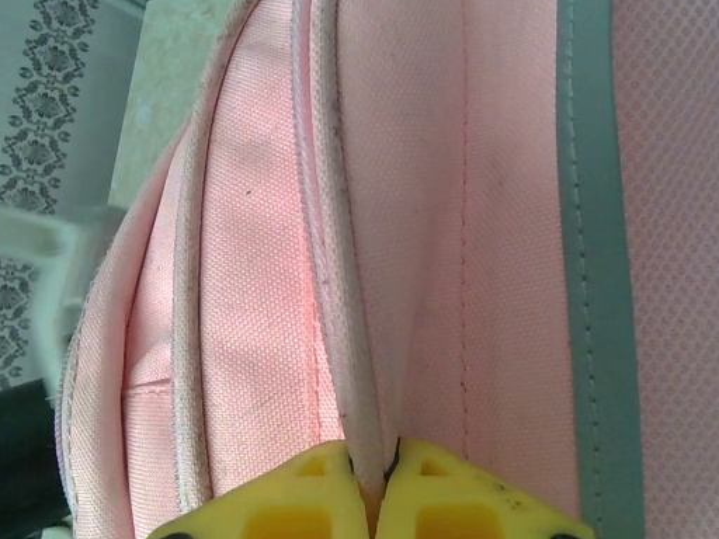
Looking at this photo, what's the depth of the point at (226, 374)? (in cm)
11.2
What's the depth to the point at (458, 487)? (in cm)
7.3
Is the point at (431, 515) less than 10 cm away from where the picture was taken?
Yep
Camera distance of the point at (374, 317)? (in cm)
8.4
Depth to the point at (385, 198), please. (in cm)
9.0
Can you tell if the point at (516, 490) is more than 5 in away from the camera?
Nope
